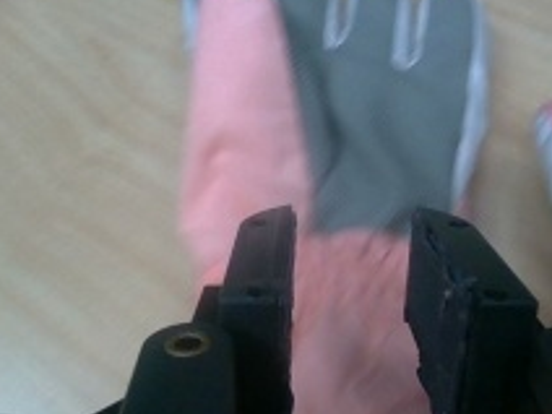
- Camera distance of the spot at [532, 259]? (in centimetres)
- 18.1 centimetres
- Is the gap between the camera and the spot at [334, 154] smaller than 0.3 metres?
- yes
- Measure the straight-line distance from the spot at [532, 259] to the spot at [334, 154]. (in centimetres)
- 7.4 centimetres
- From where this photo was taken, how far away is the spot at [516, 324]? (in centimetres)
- 7.3 centimetres
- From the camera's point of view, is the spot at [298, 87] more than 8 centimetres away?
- yes
